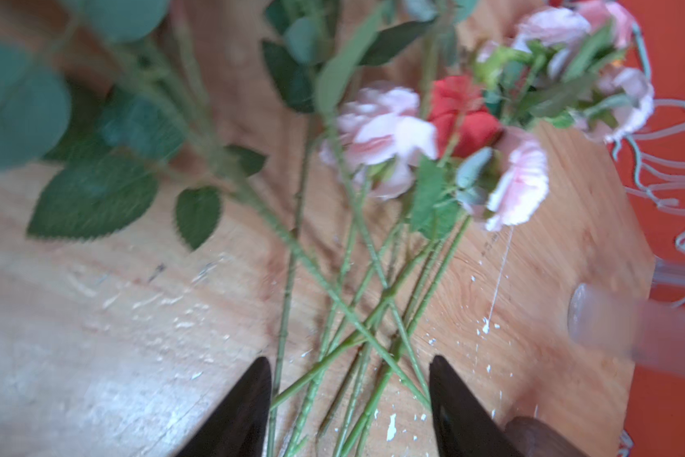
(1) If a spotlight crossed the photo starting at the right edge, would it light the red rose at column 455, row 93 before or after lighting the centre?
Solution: before
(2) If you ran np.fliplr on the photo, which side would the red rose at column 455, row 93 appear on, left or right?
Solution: left
